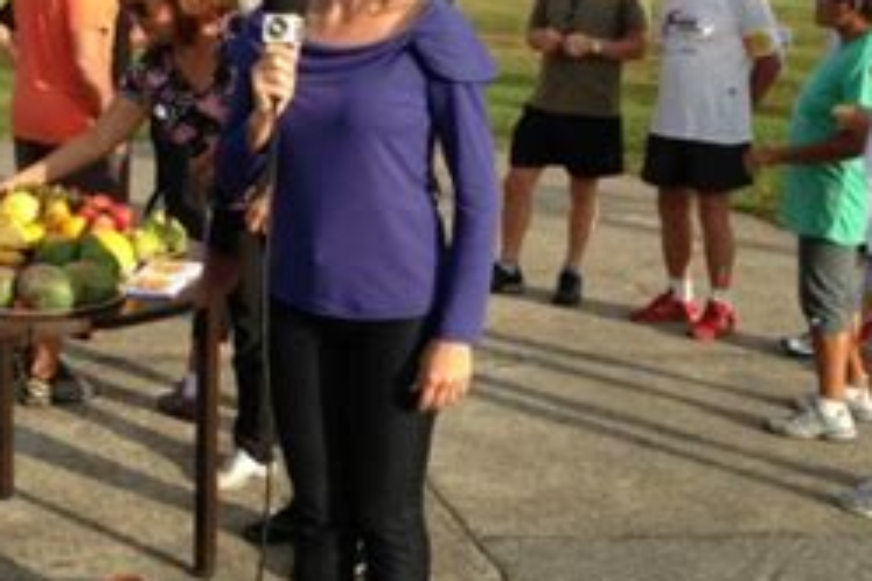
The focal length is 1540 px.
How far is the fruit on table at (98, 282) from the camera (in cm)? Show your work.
Endpoints: (71, 281), (122, 281)
Real size: about 12.9 cm
Size in pixels = 122 - 71 = 51 px
Distance = focal length * real size / size in pixels = 1540 * 12.9 / 51 = 389.5 cm
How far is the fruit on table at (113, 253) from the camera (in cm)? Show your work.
Endpoints: (80, 238), (137, 263)
Real size: about 16.8 cm
Size in pixels = sqrt((137 - 80)^2 + (263 - 238)^2) = 62 px
Distance = focal length * real size / size in pixels = 1540 * 16.8 / 62 = 417.3 cm
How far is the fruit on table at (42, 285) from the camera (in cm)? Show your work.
Endpoints: (15, 288), (73, 288)
Real size: about 14.1 cm
Size in pixels = 73 - 15 = 58 px
Distance = focal length * real size / size in pixels = 1540 * 14.1 / 58 = 374.4 cm
